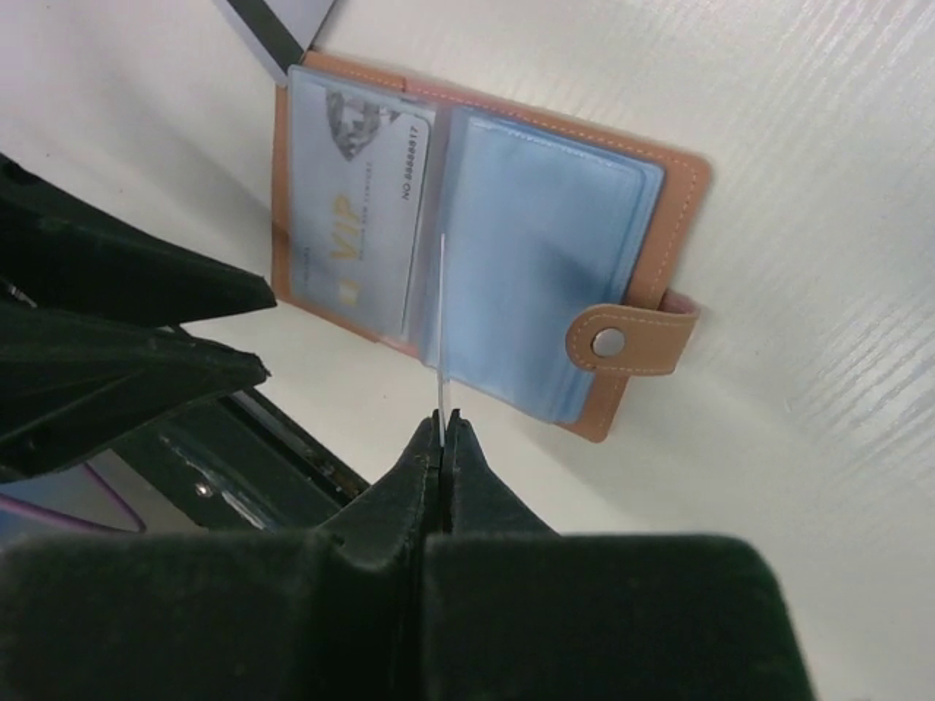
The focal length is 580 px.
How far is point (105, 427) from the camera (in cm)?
18.6
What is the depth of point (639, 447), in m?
0.208
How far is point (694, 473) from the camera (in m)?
0.202
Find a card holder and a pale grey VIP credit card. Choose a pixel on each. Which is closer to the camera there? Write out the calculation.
Card holder: pixel (563, 215), depth ≈ 17.5 cm
Pale grey VIP credit card: pixel (358, 142), depth ≈ 19.8 cm
Comparison: 17.5 < 19.8
Answer: card holder
